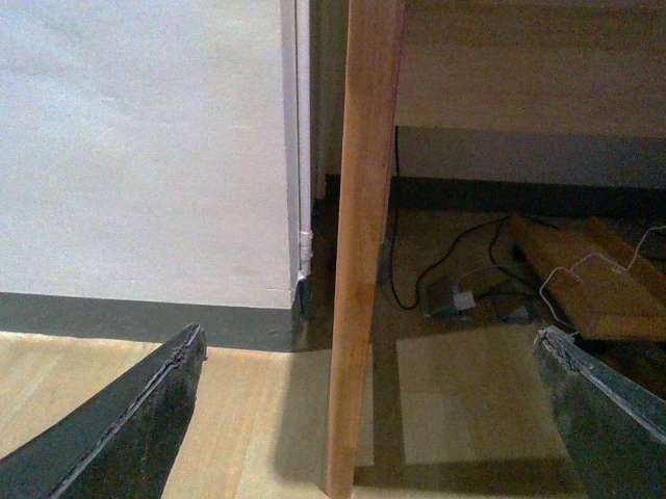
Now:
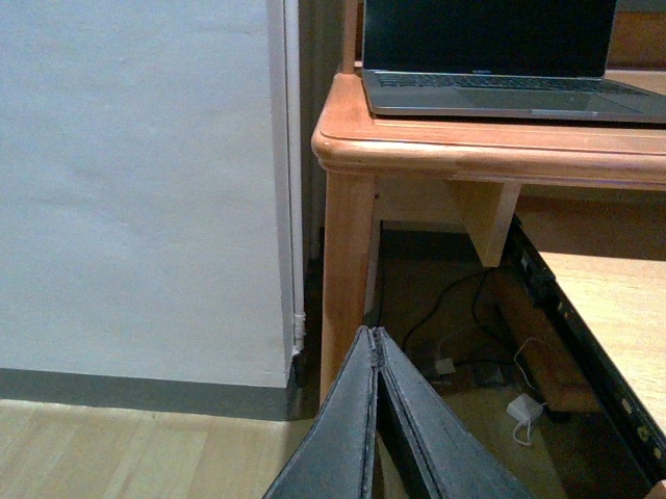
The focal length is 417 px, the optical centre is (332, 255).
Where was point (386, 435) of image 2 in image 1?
on the gripper
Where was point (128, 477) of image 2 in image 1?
hidden
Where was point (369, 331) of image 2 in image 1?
on the gripper
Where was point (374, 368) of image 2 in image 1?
on the gripper
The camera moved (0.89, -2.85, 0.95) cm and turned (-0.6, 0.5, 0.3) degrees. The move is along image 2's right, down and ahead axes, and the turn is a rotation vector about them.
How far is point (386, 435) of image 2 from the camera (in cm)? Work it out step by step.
Same point in image 1: it moves with the camera, so can't triangulate
Depth: about 8.0 cm
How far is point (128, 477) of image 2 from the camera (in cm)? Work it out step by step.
Same point in image 1: hidden, so can't triangulate
Depth: about 83.1 cm
